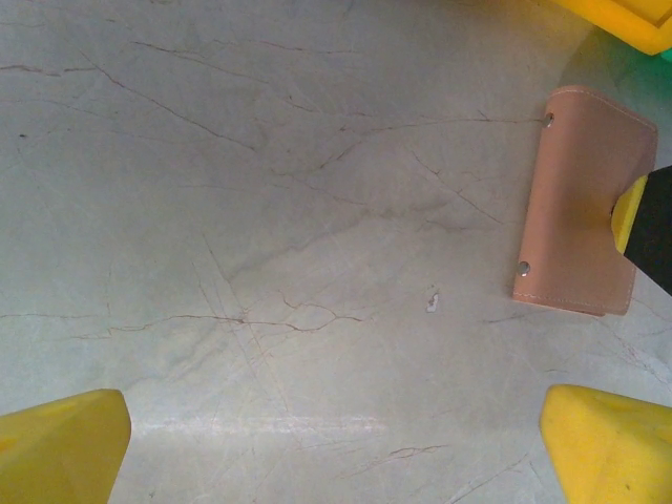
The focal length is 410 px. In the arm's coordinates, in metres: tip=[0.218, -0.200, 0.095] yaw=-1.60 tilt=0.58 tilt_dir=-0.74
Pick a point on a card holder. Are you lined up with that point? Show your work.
Card holder: at (599, 146)
Where the gripper would land: (255, 337)
Offset right in the picture ≈ 0.164 m
Offset up in the picture ≈ 0.084 m
Picture right, in the arm's axes = (cos(yaw), sin(yaw)) = (cos(-1.60), sin(-1.60)) = (-0.029, -1.000)
Picture up, in the arm's axes = (-sin(yaw), cos(yaw)) = (1.000, -0.029)
Move = offset right * picture right + offset up * picture up = 0.164 * (-0.029, -1.000) + 0.084 * (1.000, -0.029) = (0.079, -0.166) m
Target = tip + move = (0.218, -0.200) + (0.079, -0.166) = (0.297, -0.366) m
Distance to move = sqrt(0.079^2 + (-0.166)^2) = 0.184 m
Lined up (within 0.02 m)? 0.184 >= 0.02, so no
